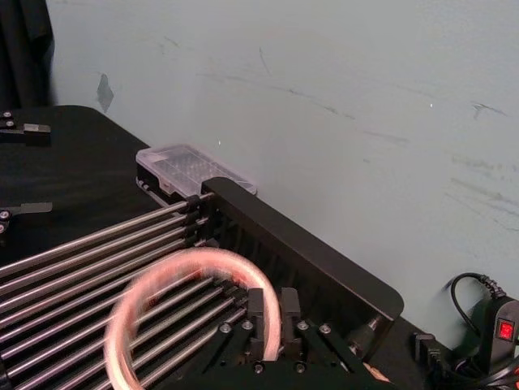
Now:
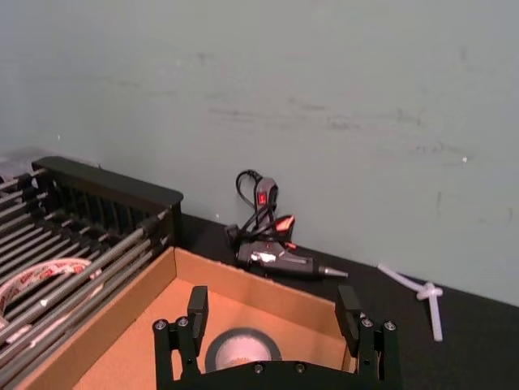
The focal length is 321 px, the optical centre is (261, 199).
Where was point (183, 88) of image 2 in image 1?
[422, 141]
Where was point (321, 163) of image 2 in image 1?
out of view
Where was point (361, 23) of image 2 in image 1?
out of view
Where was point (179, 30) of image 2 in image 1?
[455, 65]
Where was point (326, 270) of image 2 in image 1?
out of view
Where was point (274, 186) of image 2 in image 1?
out of view
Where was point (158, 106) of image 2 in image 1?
[369, 151]
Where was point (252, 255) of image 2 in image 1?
out of view
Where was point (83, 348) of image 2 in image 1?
out of view
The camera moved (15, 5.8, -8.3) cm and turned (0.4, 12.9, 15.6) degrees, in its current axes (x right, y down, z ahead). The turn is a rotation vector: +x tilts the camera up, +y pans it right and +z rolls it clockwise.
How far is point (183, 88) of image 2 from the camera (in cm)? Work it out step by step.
Same point in image 1: (422, 141)
Lens distortion: small
With the camera's turn undone = (422, 141) rotated by (-0.4, -12.9, -15.6) degrees = (321, 119)
Shift in x = 321 - 183 = 138 px
Pixels from centre = 321 - 261 = 60 px
Depth = (focal length · move right - pixels from centre · move ahead) / shift = (321 · 15 - 60 · (-8.3)) / 138 = (4815 - (-498)) / 138 = 5313 / 138 = 38.5 cm
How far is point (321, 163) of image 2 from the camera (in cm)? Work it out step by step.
Same point in image 1: out of view, so can't triangulate
Depth ≈ 35.0 cm
